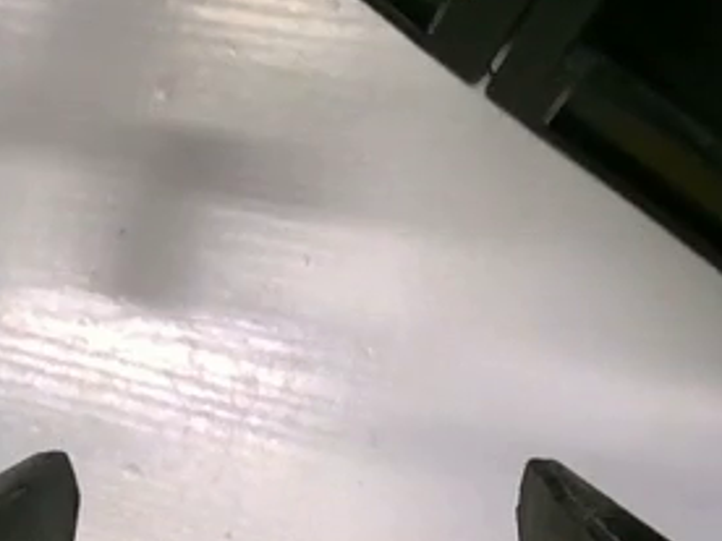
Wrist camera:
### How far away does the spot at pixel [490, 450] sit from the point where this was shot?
Around 27.0cm.

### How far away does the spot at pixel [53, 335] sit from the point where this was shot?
Around 28.6cm.

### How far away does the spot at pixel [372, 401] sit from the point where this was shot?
Around 27.4cm.

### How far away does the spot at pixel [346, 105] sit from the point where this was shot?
Around 26.5cm.

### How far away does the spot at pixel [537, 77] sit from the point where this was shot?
Around 21.6cm.

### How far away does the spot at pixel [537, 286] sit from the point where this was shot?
Around 26.3cm.

